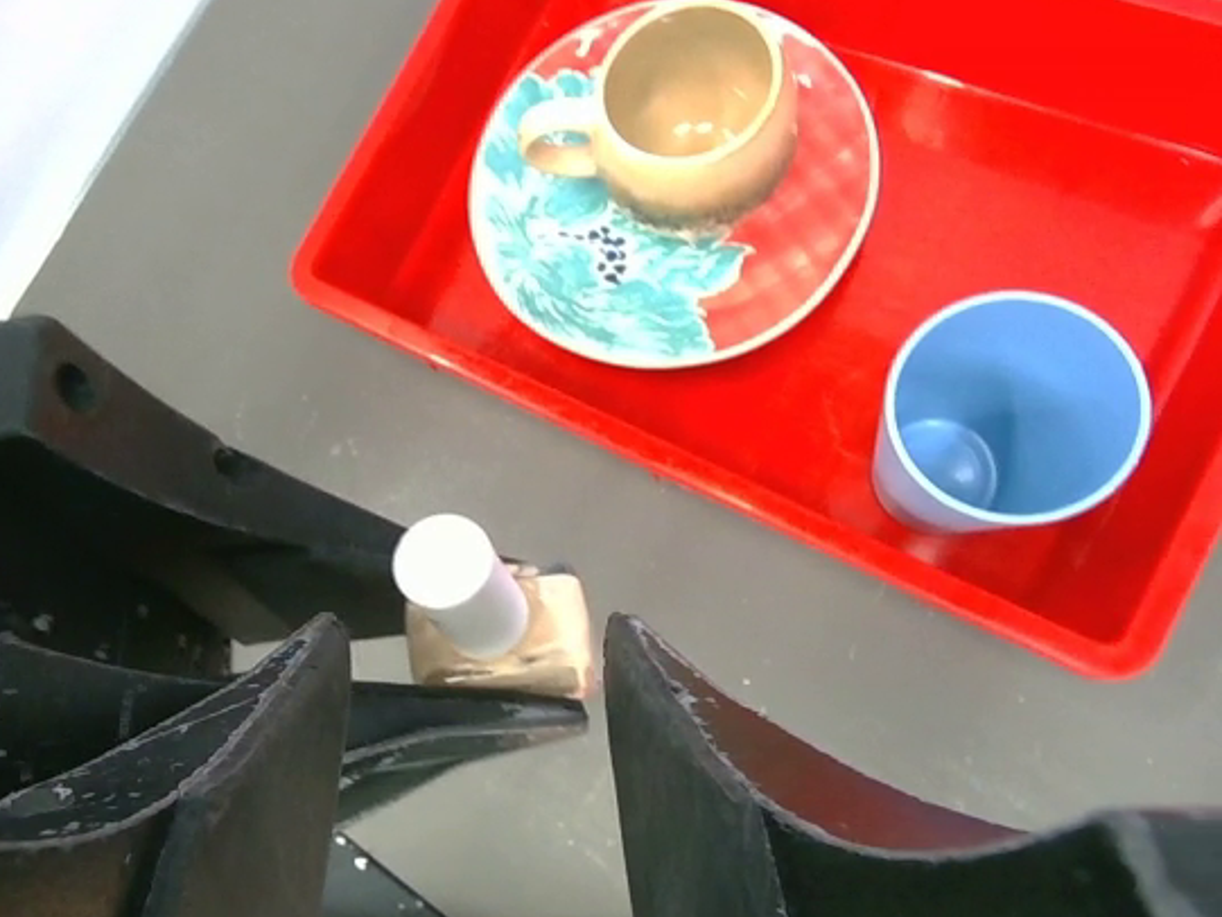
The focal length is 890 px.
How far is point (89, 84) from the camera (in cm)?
65.1
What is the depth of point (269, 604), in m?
0.178
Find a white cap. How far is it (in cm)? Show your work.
Location: (450, 572)
Edge pixels: (425, 611), (501, 561)
Size in the image = sqrt((501 - 425)**2 + (611 - 561)**2) = 91 px
True size ~ 1.4 cm
Distance from the camera = focal length * true size / size in the image = 890 * 1.4 / 91 = 13.7 cm
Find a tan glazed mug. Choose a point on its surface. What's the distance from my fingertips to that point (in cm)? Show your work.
Where the fingertips would meet: pixel (476, 631), depth ~ 14.9 cm
Tan glazed mug: pixel (687, 118), depth ~ 46.8 cm
Ahead = object depth - fingertip depth = 46.8 - 14.9 = 31.9 cm
Right of the fingertips ~ 10.4 cm
Down from the fingertips ~ -22.9 cm
Total distance = sqrt(ahead**2 + right**2 + down**2) = sqrt(31.9**2 + 10.4**2 + (-22.9)**2) = 40.6 cm
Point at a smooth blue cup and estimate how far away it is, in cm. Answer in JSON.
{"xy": [1019, 400], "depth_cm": 39.1}
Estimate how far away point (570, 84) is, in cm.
51.1
